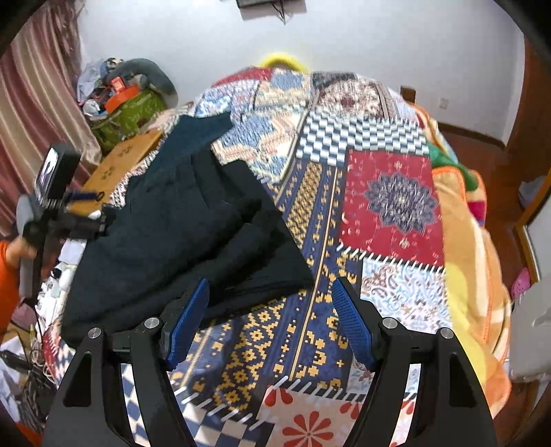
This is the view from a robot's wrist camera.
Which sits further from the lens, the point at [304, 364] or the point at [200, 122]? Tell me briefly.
The point at [200, 122].
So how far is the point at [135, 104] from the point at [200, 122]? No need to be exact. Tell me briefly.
My estimate is 115 centimetres.
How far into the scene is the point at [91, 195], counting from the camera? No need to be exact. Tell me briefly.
I'd say 27 centimetres.
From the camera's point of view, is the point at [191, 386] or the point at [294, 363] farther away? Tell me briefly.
That would be the point at [294, 363].
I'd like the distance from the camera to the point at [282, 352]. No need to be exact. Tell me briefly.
Maybe 15 centimetres.
